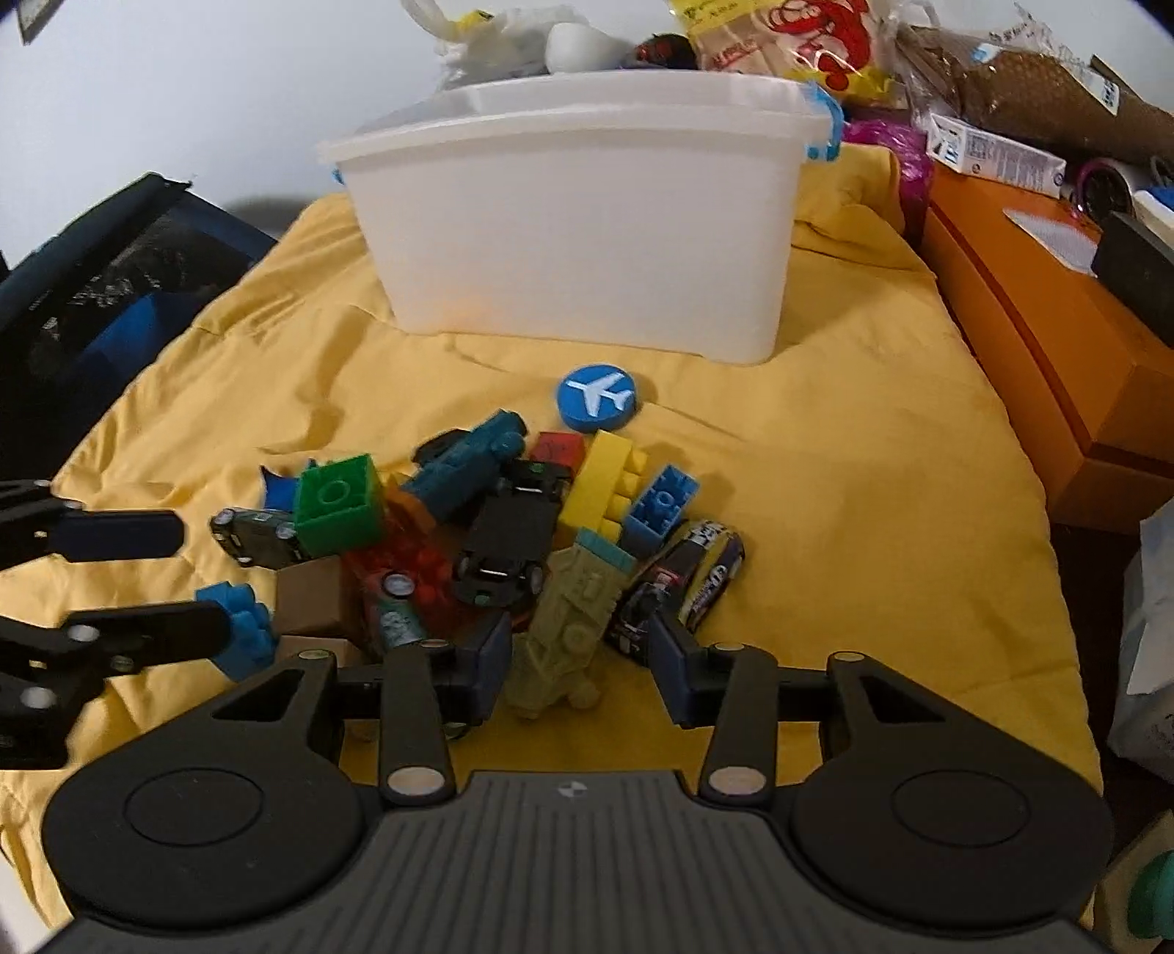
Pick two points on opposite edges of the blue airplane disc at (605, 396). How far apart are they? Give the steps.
Physical size: about 3.9 cm
Opposite edges: (556, 403), (636, 393)
Size in pixels = sqrt((636 - 556)^2 + (403 - 393)^2) = 81 px
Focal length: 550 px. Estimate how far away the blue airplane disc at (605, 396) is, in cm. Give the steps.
Distance = focal length * physical size / size in pixels = 550 * 3.9 / 81 = 26.5 cm
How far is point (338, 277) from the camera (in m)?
0.409
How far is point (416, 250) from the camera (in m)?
0.281
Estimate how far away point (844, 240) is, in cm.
32.8
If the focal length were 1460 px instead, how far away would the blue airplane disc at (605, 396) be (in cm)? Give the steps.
Distance = focal length * physical size / size in pixels = 1460 * 3.9 / 81 = 70.3 cm
